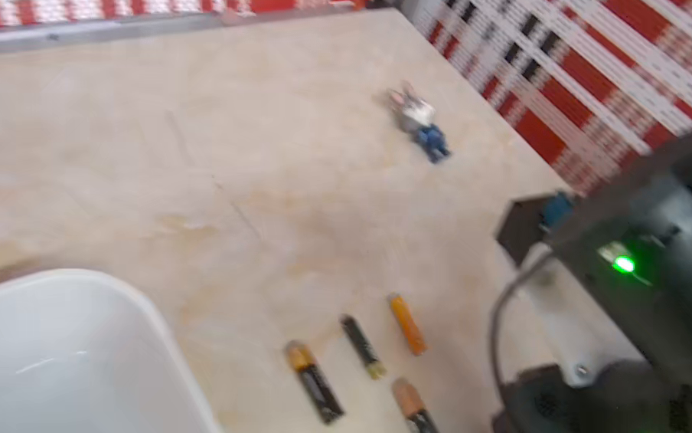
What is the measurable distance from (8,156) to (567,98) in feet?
1.875

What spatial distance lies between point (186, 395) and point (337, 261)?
0.192 m

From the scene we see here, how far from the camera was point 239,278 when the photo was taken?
14.25 inches

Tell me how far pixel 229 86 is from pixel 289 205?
5.62 inches

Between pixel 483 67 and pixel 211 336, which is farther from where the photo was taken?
pixel 483 67

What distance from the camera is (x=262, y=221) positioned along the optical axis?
0.404 meters

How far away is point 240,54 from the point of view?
20.78 inches

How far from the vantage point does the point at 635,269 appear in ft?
0.578

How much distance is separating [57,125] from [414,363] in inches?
12.78

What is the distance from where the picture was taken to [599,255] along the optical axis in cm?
18.0

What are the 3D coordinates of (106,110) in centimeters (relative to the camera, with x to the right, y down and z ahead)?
(-20.3, -8.3, 41.3)

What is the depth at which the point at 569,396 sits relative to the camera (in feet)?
0.876

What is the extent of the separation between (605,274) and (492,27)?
0.555 metres

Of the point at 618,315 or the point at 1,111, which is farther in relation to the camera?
the point at 1,111

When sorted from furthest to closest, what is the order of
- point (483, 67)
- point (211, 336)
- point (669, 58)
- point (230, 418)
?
point (483, 67) → point (669, 58) → point (211, 336) → point (230, 418)

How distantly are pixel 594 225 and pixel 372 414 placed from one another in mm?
209

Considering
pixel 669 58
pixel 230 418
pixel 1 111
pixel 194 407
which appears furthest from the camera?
pixel 669 58

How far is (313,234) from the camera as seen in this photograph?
415 mm

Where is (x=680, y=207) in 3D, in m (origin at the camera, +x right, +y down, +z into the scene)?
(0.096, -0.002, 0.170)

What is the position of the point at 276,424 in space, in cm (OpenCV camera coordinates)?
(-4.4, 12.1, 30.9)

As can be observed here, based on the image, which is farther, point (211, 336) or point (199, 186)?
point (199, 186)

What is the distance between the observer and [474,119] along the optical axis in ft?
1.988

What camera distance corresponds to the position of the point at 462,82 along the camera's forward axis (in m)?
0.645
